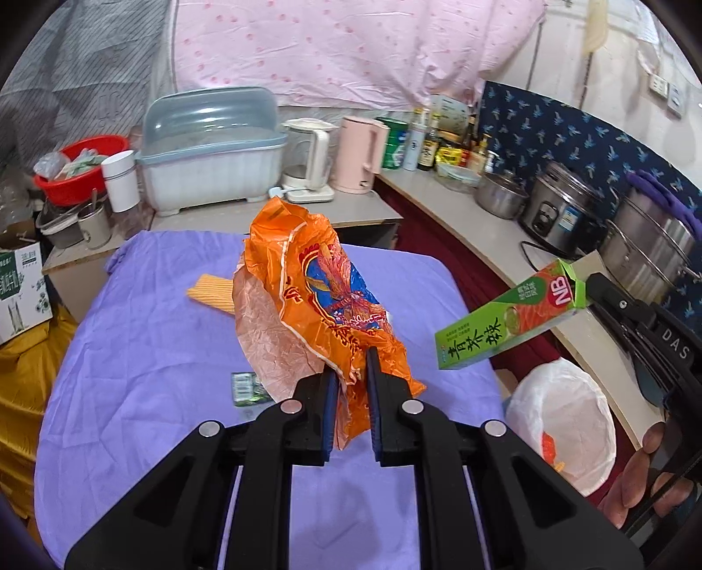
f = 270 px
Prompt: Kindly provide the distance between the spot at pixel (281, 367) and the spot seen at (316, 308). Give it in m. Just the number.
Response: 0.035

Prompt: Compare the depth of the white bin bag seen at (565, 421) and the green carton seen at (508, 319); which is closer to the camera?
Response: green carton

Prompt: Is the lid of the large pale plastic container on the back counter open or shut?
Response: Its bluish lid is raised open.

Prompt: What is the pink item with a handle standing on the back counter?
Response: An electric kettle

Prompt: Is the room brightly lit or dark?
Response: The room is brightly lit, and most things are easy to make out.

